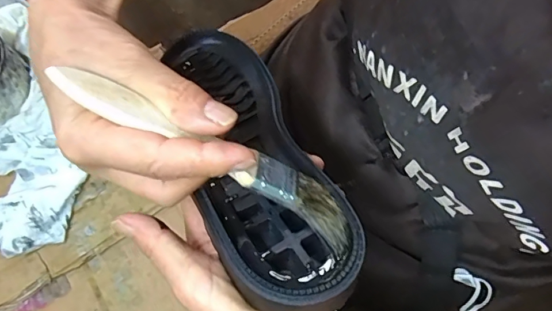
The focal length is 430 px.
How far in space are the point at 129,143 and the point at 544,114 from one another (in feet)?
0.536

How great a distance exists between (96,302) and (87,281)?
0.019 m

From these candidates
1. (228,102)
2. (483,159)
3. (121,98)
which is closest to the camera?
(121,98)

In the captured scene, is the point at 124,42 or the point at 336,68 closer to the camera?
the point at 124,42

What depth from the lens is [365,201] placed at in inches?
13.44

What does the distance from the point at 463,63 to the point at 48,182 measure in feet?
1.009

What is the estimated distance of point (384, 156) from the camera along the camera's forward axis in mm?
339

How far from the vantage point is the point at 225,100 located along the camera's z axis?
0.964ft

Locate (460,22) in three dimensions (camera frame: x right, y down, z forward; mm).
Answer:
(74, -54, 188)

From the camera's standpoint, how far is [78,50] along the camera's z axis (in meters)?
0.193

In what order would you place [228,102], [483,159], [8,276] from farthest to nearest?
[8,276]
[228,102]
[483,159]

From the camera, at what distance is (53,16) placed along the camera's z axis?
198 millimetres

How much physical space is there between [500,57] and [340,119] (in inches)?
6.88

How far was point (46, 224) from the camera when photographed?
1.062 ft

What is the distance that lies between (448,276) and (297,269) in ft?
0.613

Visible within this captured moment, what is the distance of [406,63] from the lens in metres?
0.227

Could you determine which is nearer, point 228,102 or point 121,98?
point 121,98

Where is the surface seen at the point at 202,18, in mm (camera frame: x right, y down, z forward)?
(-238, -444, 1398)

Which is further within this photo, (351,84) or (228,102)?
(351,84)

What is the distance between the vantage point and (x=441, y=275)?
355 mm

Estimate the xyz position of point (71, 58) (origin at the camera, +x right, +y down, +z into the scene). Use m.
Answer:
(-0.094, -0.044, 0.191)

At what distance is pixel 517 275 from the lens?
355mm
